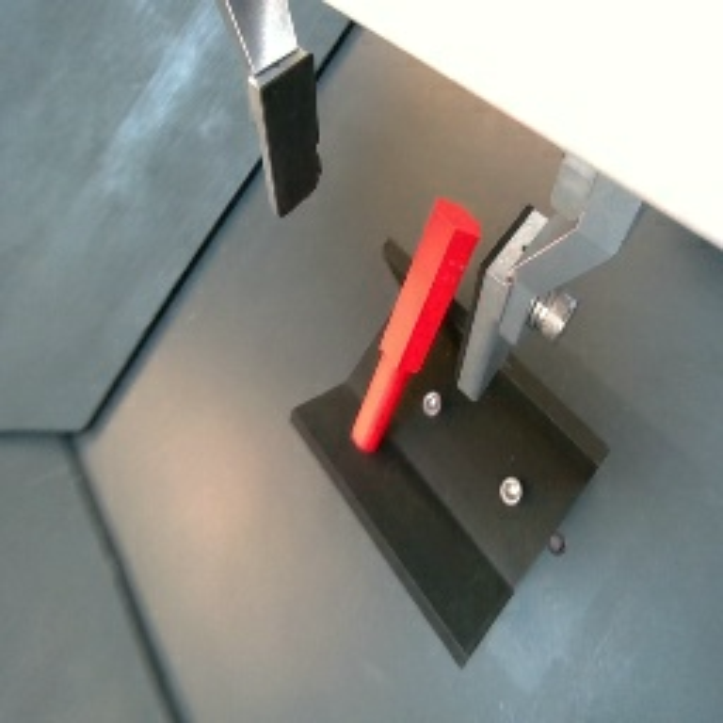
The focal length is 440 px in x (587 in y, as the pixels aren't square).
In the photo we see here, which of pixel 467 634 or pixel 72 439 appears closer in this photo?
pixel 467 634

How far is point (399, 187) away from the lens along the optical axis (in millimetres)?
281

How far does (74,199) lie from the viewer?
0.304 meters

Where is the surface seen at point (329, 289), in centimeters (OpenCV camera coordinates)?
(-1.6, -3.4, 28.4)

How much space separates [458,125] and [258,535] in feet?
0.742

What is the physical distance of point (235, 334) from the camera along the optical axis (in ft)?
0.997

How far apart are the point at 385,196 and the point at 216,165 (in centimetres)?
12.8

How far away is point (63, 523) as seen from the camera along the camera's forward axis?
0.984 feet

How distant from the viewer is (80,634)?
0.867ft

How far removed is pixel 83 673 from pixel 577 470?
0.924ft

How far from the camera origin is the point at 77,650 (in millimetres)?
259

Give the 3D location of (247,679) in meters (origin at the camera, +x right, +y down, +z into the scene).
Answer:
(-0.060, 0.135, 0.247)

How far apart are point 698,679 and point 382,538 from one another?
13.3 cm

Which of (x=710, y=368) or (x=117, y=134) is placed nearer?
(x=710, y=368)

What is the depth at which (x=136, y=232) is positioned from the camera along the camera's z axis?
0.315 metres

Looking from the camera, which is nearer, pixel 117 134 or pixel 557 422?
pixel 557 422

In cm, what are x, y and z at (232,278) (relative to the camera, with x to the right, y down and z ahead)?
(-8.6, -4.5, 31.6)

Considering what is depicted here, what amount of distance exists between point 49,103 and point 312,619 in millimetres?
303

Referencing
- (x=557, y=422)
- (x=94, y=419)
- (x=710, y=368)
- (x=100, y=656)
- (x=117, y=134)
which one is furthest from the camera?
(x=94, y=419)

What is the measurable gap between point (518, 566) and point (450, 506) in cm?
3.7

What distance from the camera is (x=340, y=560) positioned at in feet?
0.793

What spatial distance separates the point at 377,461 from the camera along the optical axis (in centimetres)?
22.6

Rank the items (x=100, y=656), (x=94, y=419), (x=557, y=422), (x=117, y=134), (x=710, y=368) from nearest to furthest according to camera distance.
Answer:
1. (x=557, y=422)
2. (x=710, y=368)
3. (x=100, y=656)
4. (x=117, y=134)
5. (x=94, y=419)
